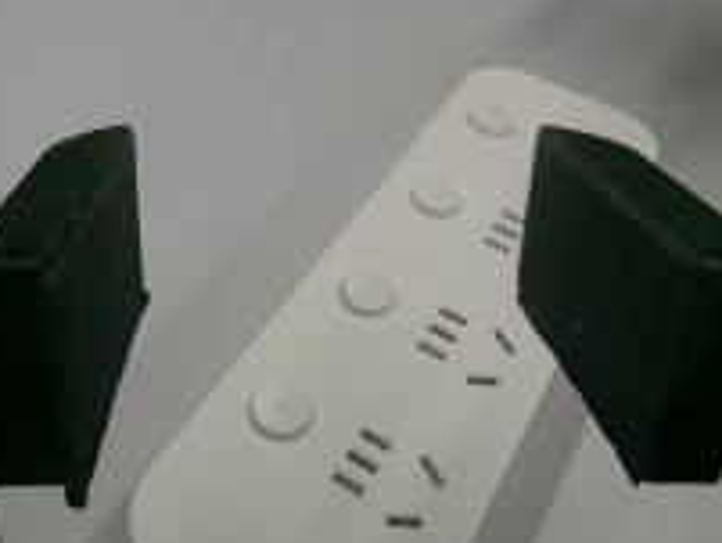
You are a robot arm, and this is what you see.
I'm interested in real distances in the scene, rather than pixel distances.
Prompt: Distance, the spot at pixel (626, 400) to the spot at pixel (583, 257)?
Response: approximately 1.8cm

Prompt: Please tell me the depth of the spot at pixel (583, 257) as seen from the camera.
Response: approximately 10.0cm

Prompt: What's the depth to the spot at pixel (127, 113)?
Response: approximately 28.9cm

